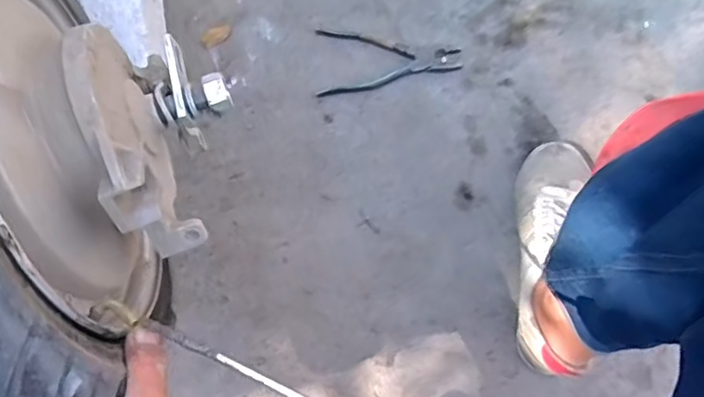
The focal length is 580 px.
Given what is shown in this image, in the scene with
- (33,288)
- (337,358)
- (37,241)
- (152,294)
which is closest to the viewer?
(33,288)

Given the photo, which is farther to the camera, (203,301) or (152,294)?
(203,301)

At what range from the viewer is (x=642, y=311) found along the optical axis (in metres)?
0.439

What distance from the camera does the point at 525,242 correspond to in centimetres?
66.3

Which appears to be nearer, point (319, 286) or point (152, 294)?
point (152, 294)

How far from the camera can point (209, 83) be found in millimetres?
379

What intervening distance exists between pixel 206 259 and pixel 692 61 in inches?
26.01

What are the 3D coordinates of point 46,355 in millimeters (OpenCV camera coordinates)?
(-145, 74, 274)

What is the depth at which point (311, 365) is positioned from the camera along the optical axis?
2.295 feet

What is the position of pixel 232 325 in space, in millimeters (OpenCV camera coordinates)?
(-146, 155, 703)

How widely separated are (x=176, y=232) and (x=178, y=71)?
0.356 ft

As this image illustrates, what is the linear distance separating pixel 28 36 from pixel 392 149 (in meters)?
0.448

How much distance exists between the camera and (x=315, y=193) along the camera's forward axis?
72.7cm

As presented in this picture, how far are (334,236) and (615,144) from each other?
336 mm

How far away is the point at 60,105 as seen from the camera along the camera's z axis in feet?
1.060

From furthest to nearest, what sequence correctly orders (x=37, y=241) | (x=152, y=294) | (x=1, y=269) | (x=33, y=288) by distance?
(x=152, y=294) > (x=37, y=241) > (x=33, y=288) > (x=1, y=269)

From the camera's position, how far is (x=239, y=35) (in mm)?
767

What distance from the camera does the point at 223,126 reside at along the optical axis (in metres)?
0.752

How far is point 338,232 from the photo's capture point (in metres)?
0.719

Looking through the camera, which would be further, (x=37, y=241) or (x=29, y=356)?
(x=37, y=241)

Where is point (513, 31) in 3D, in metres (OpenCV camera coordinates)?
(0.209, -0.216, 0.746)

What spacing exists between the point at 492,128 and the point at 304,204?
0.842ft

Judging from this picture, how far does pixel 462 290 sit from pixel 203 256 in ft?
1.066
